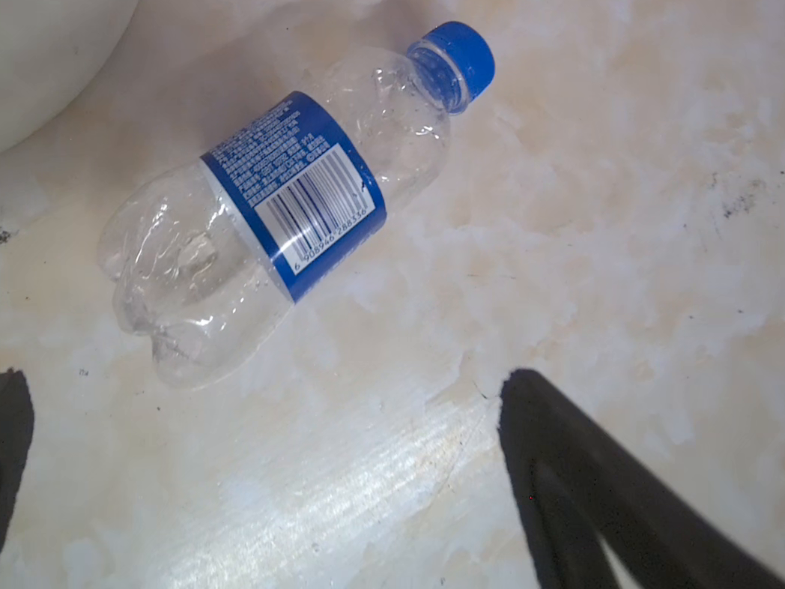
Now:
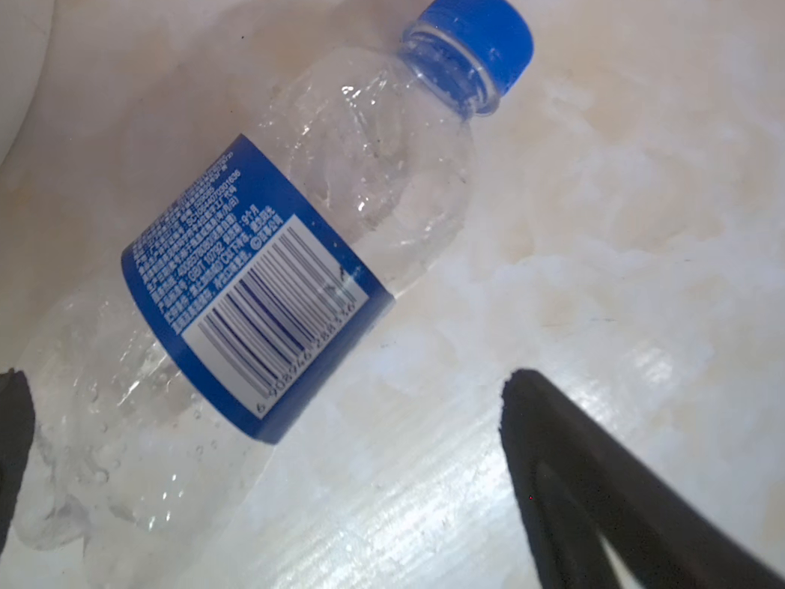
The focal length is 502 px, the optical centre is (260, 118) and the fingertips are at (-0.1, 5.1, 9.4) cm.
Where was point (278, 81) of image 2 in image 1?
[309, 66]
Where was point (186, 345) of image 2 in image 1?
[256, 214]
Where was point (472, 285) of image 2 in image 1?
[424, 239]
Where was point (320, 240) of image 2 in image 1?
[352, 163]
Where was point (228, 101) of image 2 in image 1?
[270, 74]
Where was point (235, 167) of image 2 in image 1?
[296, 109]
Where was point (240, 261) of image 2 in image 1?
[299, 167]
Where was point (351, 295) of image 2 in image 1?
[365, 203]
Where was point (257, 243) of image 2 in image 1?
[311, 158]
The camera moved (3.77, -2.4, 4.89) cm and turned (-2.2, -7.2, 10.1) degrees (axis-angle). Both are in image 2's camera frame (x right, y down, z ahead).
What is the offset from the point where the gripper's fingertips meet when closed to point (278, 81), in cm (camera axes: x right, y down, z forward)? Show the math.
Match in image 1: (309, 66)
Lens distortion: small
With the camera's turn undone = (309, 66) rotated by (2.2, 7.2, -10.1) degrees = (362, 32)
Disparity in x = 362 - 278 = 84 px
Pixels from centre = 362 - 260 = 102 px
Depth = (focal length * move right - pixels from centre * move ahead) / disparity = (502 * 3.77 - 102 * 4.89) / 84 = (1892.54 - 498.78) / 84 = 1393.76 / 84 = 16.6 cm
Right of the camera = (x - centre x) * depth / focal length = (278 - 260) * 16.6 / 502 = 0.6 cm
Down from the camera = (y - centre y) * depth / focal length = (81 - 118) * 16.6 / 502 = -1.2 cm
Offset = (right, down, depth) - fingertips = (0.6, -1.2, 16.6) - (-0.1, 5.1, 9.4) = (0.7, -6.3, 7.2) cm
Between the fingers? no
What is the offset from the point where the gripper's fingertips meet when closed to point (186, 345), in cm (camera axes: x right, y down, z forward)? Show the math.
Match in image 1: (256, 214)
Lens distortion: small
With the camera's turn undone = (256, 214) rotated by (2.2, 7.2, -10.1) degrees = (334, 189)
Disparity in y = 189 - 345 = -156 px
Pixels from centre = 189 - 118 = 71 px
Depth = (focal length * move down - pixels from centre * move ahead) / disparity = (502 * (-2.4) - 71 * 4.89) / (-156) = (-1204.8 - 347.19) / (-156) = -1551.99 / (-156) = 9.9 cm
Right of the camera ≈ -1.5 cm
Down from the camera ≈ 4.2 cm
Offset = (right, down, depth) - fingertips = (-1.5, 4.2, 9.9) - (-0.1, 5.1, 9.4) = (-1.4, -0.9, 0.5) cm
Between the fingers? maybe
